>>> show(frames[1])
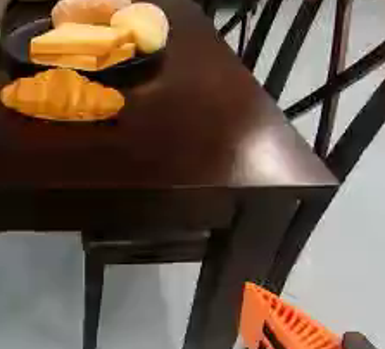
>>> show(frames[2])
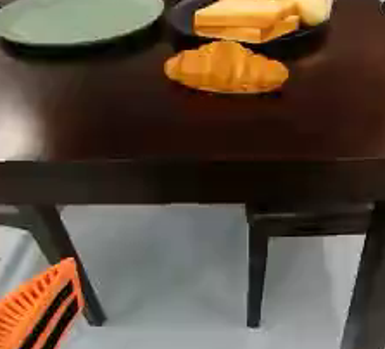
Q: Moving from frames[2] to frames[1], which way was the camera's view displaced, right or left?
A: right
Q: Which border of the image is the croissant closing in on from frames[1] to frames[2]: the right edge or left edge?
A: right edge
